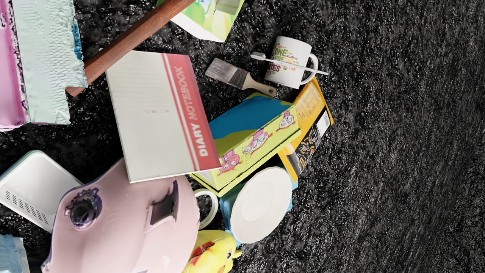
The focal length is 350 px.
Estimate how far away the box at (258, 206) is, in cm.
85.3
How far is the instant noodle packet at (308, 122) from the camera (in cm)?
83.2
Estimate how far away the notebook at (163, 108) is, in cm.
53.5
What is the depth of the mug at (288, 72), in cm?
73.0
